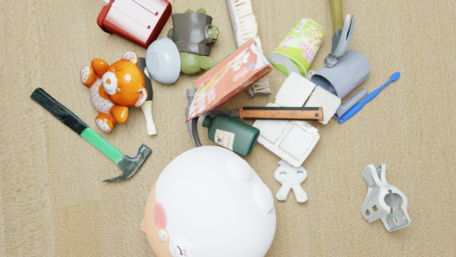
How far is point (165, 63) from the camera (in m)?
0.73
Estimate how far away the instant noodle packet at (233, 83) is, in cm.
60.9
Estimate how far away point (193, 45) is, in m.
0.72
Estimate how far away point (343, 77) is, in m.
0.70
